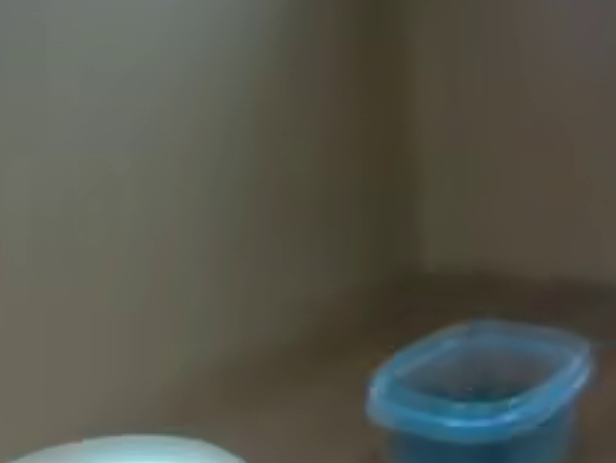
From the viewpoint of this photo, the surface at 205,98 is 0.844 metres away.
The 3D distance between the surface at 519,213 and the surface at 308,356 comes to 0.415 metres.
The depth at the surface at 583,254 is 1.054 metres.
The surface at 507,169 and the surface at 583,254 sit about 0.142 metres from each other.
The segment joining the surface at 205,98 and the surface at 147,391 has a length of 0.313 metres.
The surface at 147,391 lies at roughly 0.749 metres from the camera.
The depth at the surface at 519,213 is 1.093 metres.
Between the surface at 308,356 and the surface at 507,169, the one lying at greater depth is the surface at 507,169.
